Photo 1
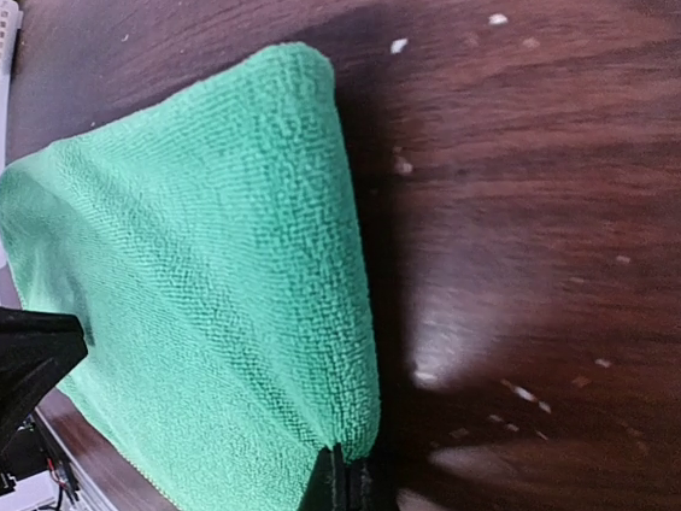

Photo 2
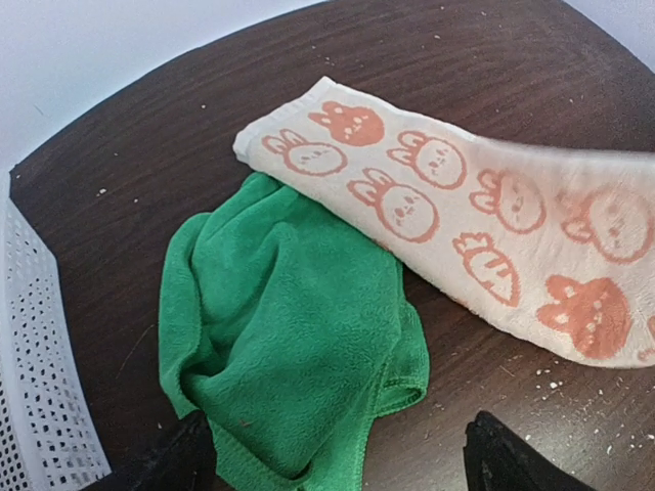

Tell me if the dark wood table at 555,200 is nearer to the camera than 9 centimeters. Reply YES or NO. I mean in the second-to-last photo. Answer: YES
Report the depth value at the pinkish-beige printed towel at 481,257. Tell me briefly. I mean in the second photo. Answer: Close to 22.1 centimeters.
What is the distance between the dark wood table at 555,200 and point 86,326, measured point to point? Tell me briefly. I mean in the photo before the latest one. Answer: Roughly 19.5 centimeters.
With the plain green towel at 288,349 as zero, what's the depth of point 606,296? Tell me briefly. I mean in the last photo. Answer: By about 3.1 centimeters.
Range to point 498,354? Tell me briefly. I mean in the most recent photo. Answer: The depth is 20.8 centimeters.
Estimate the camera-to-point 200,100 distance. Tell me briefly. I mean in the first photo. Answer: Maybe 8.8 centimeters.
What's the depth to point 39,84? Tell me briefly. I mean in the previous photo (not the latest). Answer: Roughly 22.6 centimeters.
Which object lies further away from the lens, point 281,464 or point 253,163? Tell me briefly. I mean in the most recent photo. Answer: Point 253,163 is deeper.
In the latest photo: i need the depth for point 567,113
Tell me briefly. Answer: Somewhere near 28.5 centimeters.
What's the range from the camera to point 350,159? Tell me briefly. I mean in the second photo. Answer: It's about 24.9 centimeters away.
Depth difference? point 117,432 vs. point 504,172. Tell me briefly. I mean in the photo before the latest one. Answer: by 10.4 centimeters
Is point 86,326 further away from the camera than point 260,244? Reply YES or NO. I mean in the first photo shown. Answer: YES
